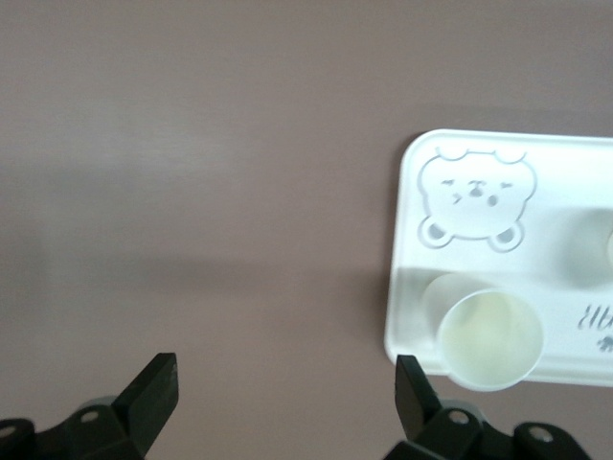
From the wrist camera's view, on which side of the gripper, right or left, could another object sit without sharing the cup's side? left
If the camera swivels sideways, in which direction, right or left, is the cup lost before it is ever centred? left
